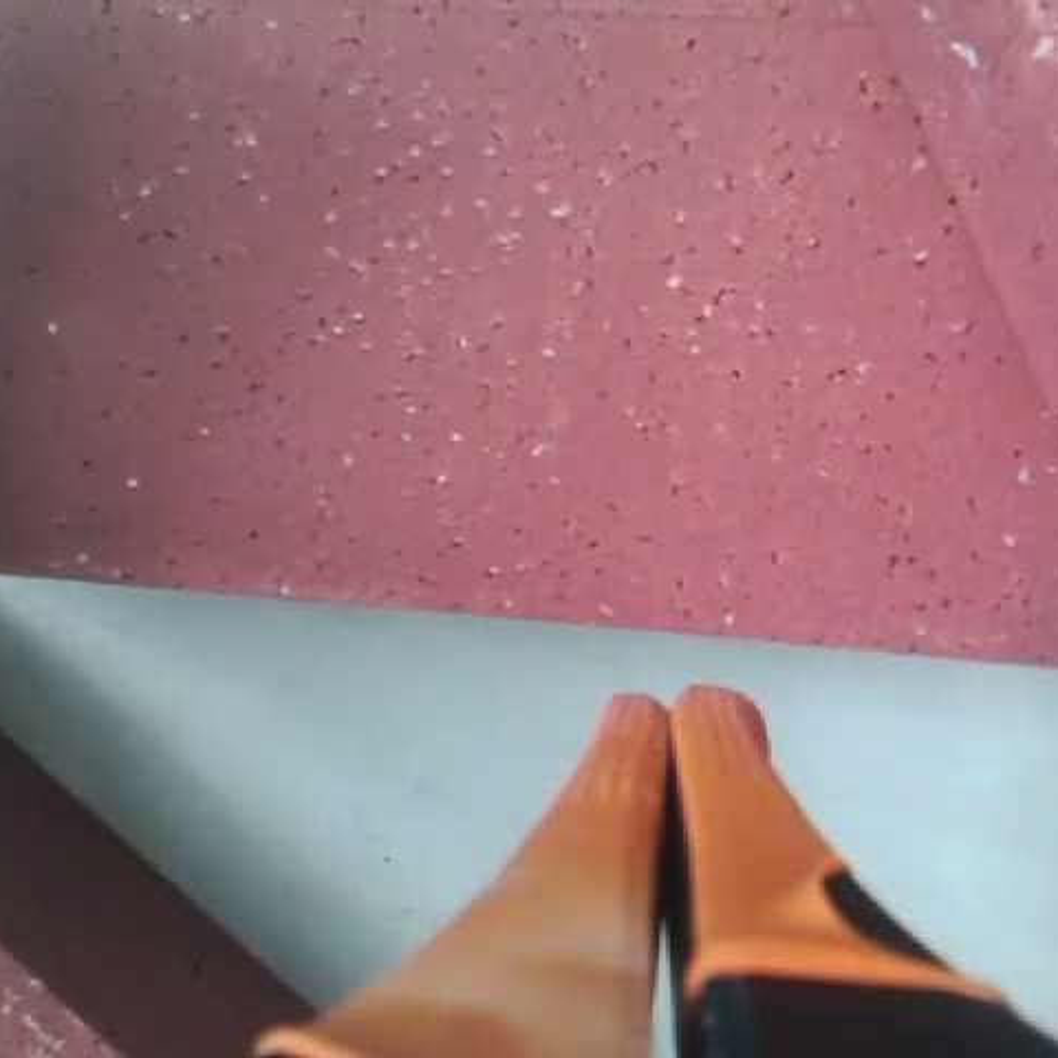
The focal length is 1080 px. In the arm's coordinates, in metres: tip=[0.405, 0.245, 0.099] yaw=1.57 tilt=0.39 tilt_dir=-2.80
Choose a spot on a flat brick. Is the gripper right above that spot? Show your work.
Flat brick: at (532, 331)
Where the gripper would land: (740, 636)
Error right in the picture ≈ -0.035 m
Error up in the picture ≈ 0.059 m
Picture right, in the arm's axes = (cos(yaw), sin(yaw)) = (cos(1.57), sin(1.57)) = (0.001, 1.000)
Picture up, in the arm's axes = (-sin(yaw), cos(yaw)) = (-1.000, 0.001)
Move = error right * picture right + error up * picture up = -0.035 * (0.001, 1.000) + 0.059 * (-1.000, 0.001) = (-0.059, -0.035) m
New position = tip + move = (0.405, 0.245) + (-0.059, -0.035) = (0.346, 0.210) m
Distance to move = sqrt((-0.059)^2 + (-0.035)^2) = 0.069 m
Lined up (within 0.02 m)? 0.069 >= 0.02, so no
